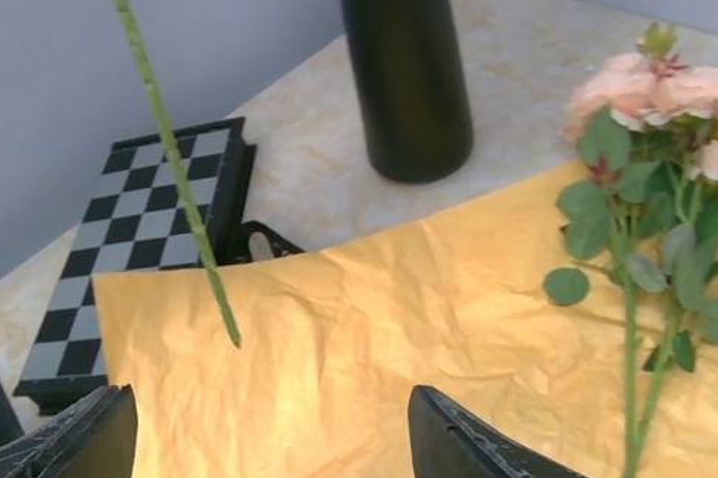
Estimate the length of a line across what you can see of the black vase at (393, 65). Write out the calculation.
Real size ≈ 8.6 cm
Edge pixels: (353, 73), (460, 54)
Apparent size = √((460 − 353)² + (73 − 54)²) = 109 px
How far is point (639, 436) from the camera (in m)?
0.38
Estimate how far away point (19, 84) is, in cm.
64.0
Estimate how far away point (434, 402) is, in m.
0.13
